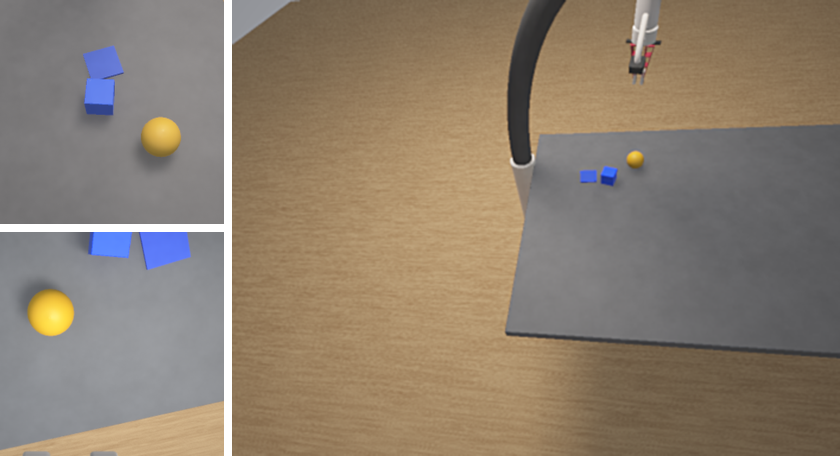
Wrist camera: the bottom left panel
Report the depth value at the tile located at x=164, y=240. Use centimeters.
37.4 cm
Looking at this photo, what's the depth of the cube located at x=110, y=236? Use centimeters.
32.5 cm
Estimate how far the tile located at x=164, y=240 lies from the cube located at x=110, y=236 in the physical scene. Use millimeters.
81 mm
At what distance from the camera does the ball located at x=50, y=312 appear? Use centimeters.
32.5 cm
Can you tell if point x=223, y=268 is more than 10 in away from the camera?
yes
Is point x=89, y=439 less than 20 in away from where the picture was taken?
no
